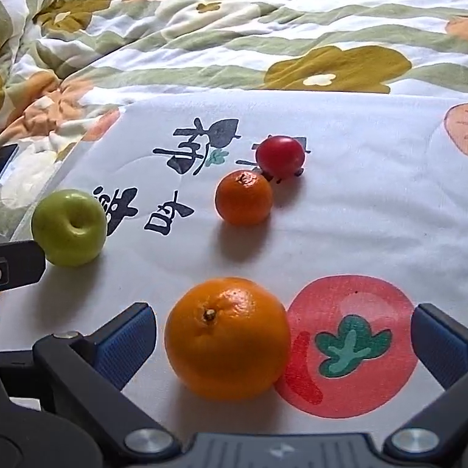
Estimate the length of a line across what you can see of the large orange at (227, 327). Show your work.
True size ~ 5.7 cm
Edges: (227, 277), (227, 400)
Apparent size = 400 - 277 = 123 px
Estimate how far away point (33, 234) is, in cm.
26.3
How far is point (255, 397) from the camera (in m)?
0.21
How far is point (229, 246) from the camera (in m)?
0.28
